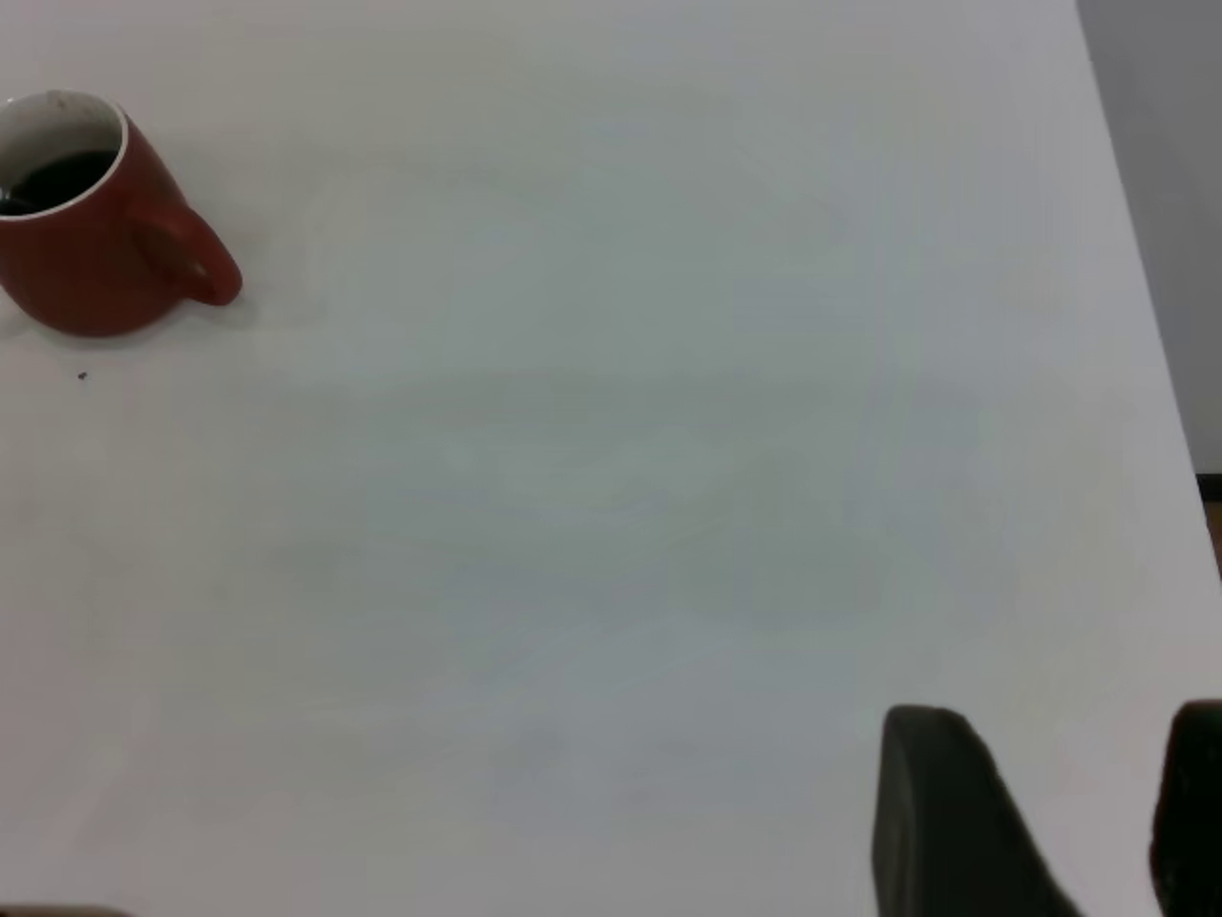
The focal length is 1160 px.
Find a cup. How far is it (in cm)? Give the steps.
Location: (107, 258)
Edges: (121, 109), (121, 333)
Span in pixels = 333 - 109 = 224 px
Physical span: about 11.0 cm
Distance = focal length * physical span / span in pixels = 1160 * 11.0 / 224 = 57.0 cm
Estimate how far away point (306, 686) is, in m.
0.491
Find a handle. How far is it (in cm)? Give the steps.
Location: (214, 287)
Edges: (153, 200), (227, 302)
Span in pixels = sqrt((227 - 153)^2 + (302 - 200)^2) = 126 px
Physical span: about 5.8 cm
Distance = focal length * physical span / span in pixels = 1160 * 5.8 / 126 = 53.4 cm
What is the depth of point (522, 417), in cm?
55.6
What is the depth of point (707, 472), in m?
0.539
